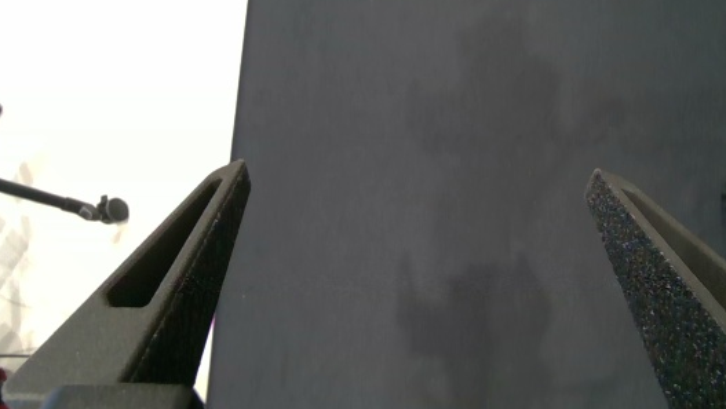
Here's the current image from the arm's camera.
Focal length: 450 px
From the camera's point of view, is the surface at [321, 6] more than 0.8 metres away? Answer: no
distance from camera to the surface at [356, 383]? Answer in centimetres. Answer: Estimated at 41.7 centimetres.
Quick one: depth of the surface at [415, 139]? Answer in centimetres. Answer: 42.7 centimetres.
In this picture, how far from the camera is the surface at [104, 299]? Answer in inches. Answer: About 3.1 inches from the camera.
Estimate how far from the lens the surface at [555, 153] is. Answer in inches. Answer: Close to 15.4 inches.
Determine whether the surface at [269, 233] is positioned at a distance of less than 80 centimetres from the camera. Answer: yes
